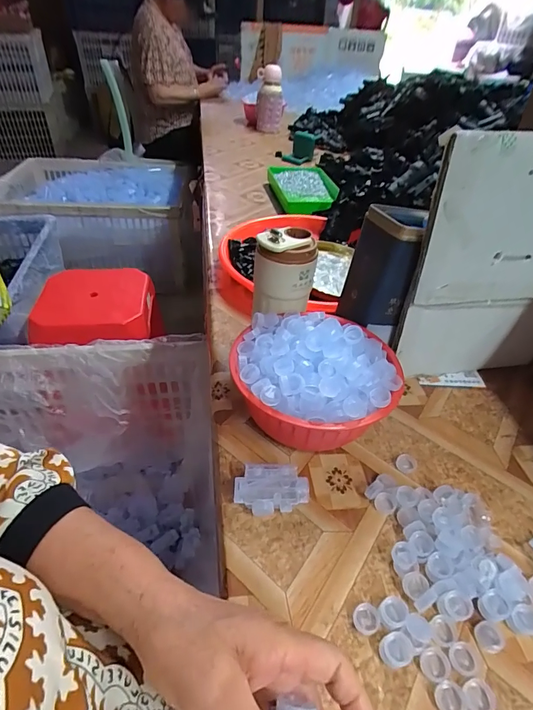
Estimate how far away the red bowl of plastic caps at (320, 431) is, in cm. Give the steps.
Endpoints: (231, 380), (404, 380)
Real span ≈ 19.0 cm
Span in pixels = 404 - 231 = 173 px
Focal length ≈ 400 px
Distance from the camera = focal length * real span / span in pixels = 400 * 19.0 / 173 = 43.9 cm
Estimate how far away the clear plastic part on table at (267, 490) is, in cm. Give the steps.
Endpoints: (233, 490), (309, 490)
Real span ≈ 7.2 cm
Span in pixels = 309 - 233 = 76 px
Distance from the camera = focal length * real span / span in pixels = 400 * 7.2 / 76 = 37.9 cm
